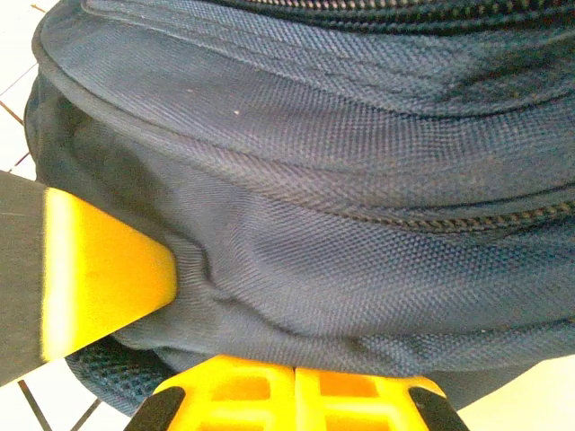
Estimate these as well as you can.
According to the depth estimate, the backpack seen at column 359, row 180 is 7.3 cm from the camera.
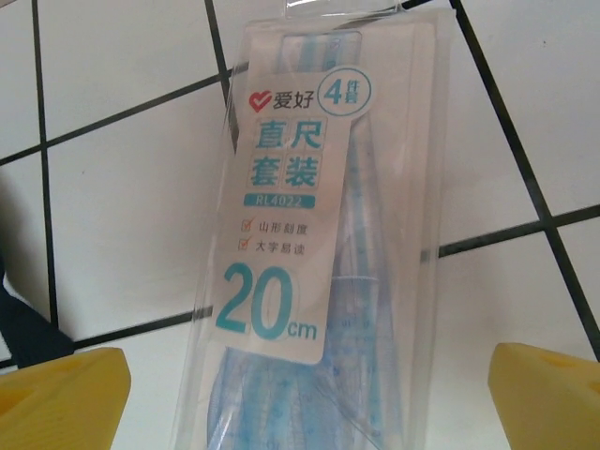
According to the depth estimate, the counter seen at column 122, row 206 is 16.5 cm from the camera.
